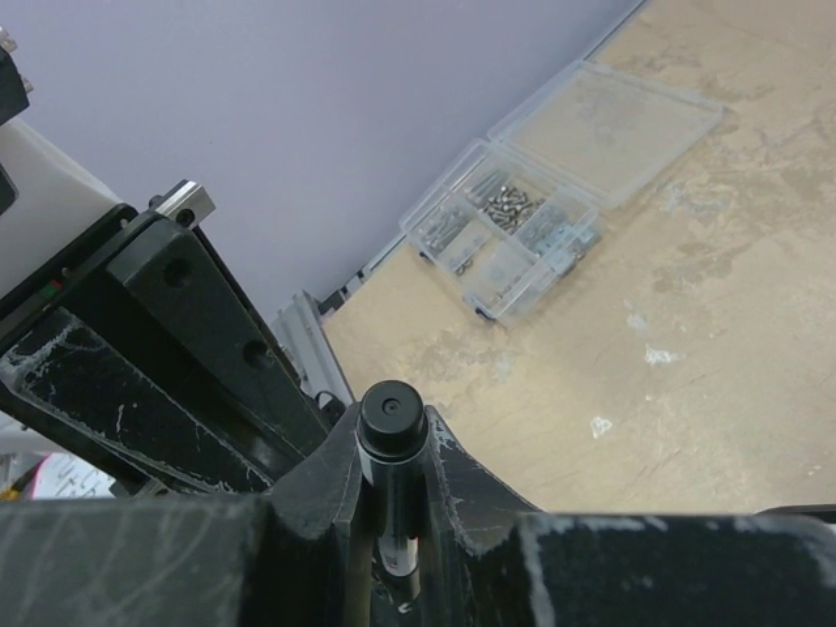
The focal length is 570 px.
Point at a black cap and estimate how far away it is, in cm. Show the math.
Pixel: (391, 408)
Edge pixels: (392, 380), (392, 460)
Size in pixels = 460 − 380 = 80 px
Actual size ≈ 1.5 cm
Depth = focal length × actual size ÷ size in pixels = 570 × 1.5 ÷ 80 = 10.7 cm
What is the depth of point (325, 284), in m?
0.76
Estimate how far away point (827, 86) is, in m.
0.45
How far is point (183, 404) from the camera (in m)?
0.15
